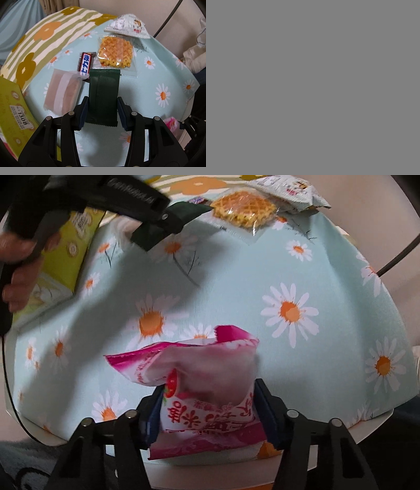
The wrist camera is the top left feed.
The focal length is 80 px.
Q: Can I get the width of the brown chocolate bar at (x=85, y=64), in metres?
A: About 0.026 metres.
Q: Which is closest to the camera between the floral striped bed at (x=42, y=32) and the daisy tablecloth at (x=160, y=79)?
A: The daisy tablecloth.
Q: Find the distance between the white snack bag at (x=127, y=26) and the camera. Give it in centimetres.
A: About 15.8 centimetres.
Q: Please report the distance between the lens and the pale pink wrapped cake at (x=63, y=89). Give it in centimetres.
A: About 12.2 centimetres.
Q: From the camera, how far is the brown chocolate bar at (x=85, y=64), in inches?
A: About 6.4 inches.
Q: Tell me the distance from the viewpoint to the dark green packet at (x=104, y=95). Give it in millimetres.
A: About 114 millimetres.
